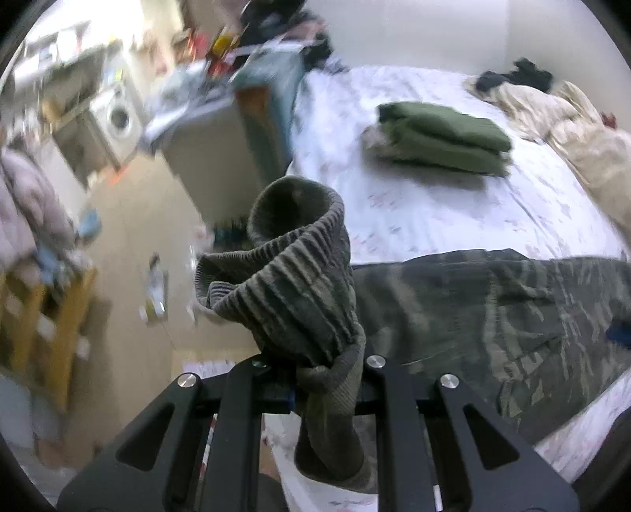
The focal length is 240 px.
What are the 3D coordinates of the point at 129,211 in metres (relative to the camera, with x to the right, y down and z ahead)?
(-1.262, -0.276, 1.266)

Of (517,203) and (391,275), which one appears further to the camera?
(517,203)

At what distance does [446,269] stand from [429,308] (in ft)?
0.206

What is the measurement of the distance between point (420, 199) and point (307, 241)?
377mm

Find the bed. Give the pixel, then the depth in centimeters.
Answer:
(434,205), 38.8 centimeters

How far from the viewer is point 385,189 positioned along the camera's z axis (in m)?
0.416

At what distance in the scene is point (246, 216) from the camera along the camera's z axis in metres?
0.857

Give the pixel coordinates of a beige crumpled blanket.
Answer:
[572,130]

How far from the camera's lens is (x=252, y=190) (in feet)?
2.511

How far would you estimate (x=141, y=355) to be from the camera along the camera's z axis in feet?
2.303

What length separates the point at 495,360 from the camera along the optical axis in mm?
216

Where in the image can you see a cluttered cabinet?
[237,130]

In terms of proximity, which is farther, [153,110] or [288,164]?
[153,110]

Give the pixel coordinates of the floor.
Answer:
(130, 244)

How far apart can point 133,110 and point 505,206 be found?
2.995 metres

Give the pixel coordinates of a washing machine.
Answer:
[118, 118]

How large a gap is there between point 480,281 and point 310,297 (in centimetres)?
29.4

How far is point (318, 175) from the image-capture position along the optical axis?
0.430 m

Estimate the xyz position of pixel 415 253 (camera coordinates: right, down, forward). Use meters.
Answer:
(0.143, 0.002, 0.329)

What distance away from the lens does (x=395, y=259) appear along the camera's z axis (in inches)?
12.82

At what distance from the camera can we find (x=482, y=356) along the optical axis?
0.733ft

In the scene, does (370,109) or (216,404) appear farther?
(370,109)
